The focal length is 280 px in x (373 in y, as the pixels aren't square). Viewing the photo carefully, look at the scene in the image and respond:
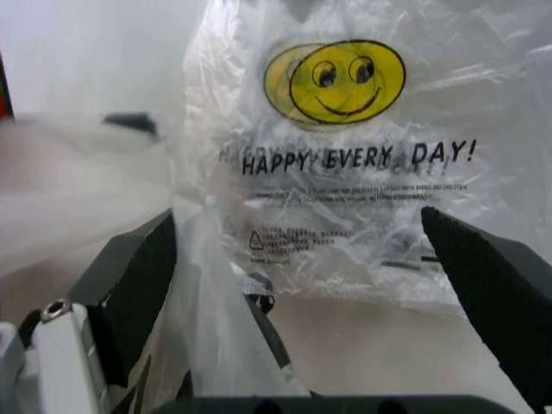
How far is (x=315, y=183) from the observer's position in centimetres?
28.3

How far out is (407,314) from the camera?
0.990 feet

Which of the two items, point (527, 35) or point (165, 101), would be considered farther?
point (165, 101)

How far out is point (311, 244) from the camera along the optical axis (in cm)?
28.8

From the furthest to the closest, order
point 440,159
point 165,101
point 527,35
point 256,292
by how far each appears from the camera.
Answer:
point 165,101 > point 256,292 > point 440,159 > point 527,35

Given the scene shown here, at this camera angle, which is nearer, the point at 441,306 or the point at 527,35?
the point at 527,35

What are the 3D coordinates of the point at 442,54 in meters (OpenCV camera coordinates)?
(0.142, -0.098, 0.234)

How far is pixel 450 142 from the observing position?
0.807 feet

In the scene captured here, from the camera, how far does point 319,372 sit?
37.5 centimetres

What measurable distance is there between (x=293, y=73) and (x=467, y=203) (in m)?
0.182

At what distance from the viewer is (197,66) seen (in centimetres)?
31.3

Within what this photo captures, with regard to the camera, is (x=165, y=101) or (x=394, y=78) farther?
(x=165, y=101)

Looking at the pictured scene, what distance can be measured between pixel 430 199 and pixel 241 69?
0.677ft

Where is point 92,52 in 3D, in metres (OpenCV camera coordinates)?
(-0.313, -0.205, 0.483)

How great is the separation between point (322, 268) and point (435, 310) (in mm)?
110

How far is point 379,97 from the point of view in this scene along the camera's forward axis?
0.864ft

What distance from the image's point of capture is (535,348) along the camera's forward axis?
7.2cm

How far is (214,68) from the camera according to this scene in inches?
11.78

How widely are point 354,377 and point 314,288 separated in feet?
0.415

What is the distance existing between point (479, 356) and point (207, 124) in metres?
0.336

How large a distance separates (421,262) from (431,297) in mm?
27

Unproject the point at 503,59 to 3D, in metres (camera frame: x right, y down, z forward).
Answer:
(0.178, -0.087, 0.215)

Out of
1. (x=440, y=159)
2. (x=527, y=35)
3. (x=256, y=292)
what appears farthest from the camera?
(x=256, y=292)
